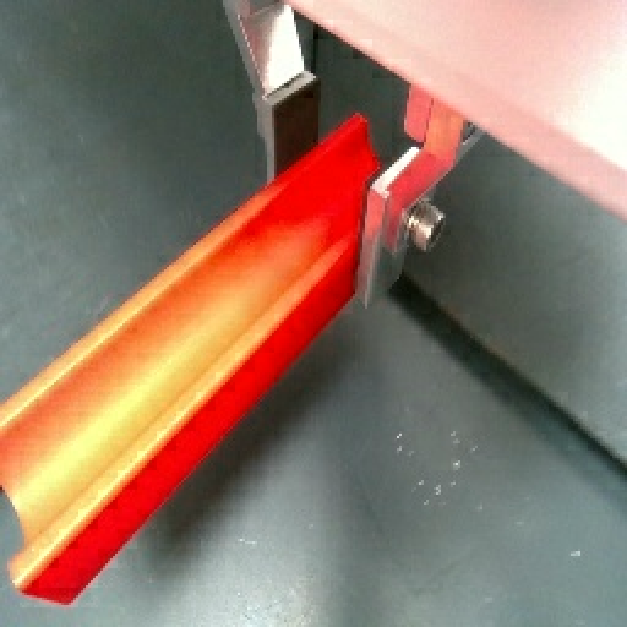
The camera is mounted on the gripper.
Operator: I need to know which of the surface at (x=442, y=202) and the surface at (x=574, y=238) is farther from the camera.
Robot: The surface at (x=442, y=202).
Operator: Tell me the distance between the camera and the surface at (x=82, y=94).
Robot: 17 cm.
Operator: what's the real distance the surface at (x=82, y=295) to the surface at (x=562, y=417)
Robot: 22 cm.
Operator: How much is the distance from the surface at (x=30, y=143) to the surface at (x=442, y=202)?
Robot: 19 cm.
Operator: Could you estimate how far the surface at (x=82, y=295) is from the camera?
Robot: 17 cm.
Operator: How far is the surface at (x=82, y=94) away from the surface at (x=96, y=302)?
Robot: 7 cm.
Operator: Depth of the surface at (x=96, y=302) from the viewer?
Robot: 18 cm.
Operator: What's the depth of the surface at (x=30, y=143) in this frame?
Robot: 16 cm.
